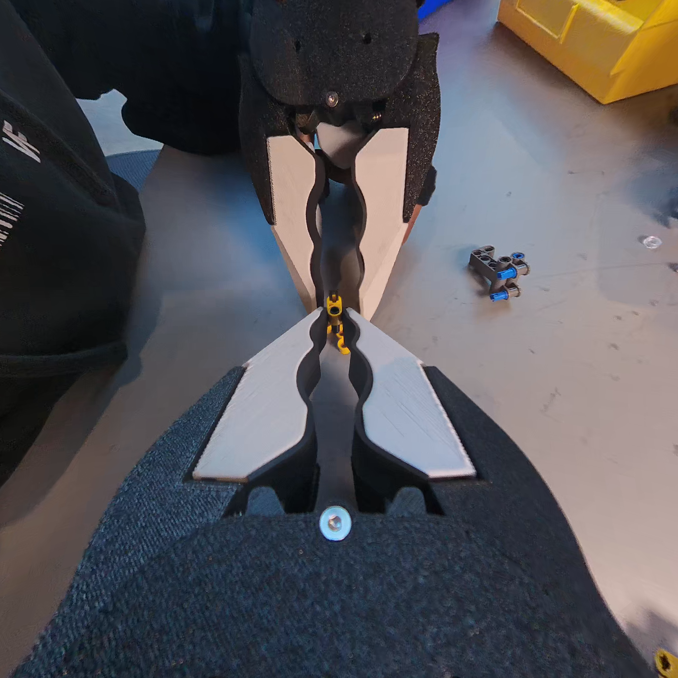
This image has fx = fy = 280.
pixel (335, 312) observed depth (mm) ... 150
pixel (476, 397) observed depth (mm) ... 156
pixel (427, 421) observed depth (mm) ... 76
